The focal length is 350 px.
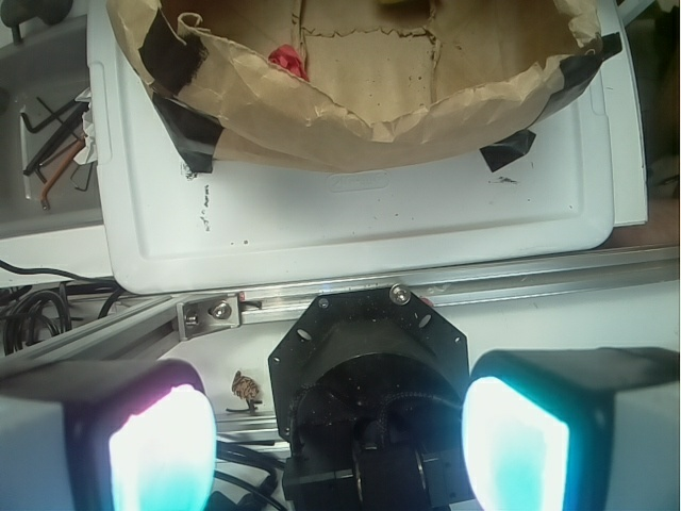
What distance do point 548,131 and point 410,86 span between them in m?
0.120

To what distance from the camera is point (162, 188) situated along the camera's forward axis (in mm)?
300

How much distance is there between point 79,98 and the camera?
0.390 metres

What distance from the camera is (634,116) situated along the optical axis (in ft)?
0.901

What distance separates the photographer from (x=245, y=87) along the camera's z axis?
163 millimetres

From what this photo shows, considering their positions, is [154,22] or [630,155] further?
[630,155]

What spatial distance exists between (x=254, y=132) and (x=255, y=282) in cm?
14.4

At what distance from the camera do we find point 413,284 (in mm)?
287

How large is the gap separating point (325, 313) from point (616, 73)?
32.4 cm

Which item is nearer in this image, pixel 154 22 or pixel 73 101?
pixel 154 22

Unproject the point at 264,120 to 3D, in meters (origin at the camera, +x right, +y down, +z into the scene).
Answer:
(-0.029, -0.069, 0.173)

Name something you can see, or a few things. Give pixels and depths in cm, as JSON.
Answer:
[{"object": "aluminium rail", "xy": [448, 281], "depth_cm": 28.5}]

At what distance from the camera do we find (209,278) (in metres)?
0.299

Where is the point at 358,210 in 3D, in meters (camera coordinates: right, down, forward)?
(0.028, -0.041, 0.287)

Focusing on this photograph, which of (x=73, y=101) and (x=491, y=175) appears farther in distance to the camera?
(x=73, y=101)

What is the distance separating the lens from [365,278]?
289 mm

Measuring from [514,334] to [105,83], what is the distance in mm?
419

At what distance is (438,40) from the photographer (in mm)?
267
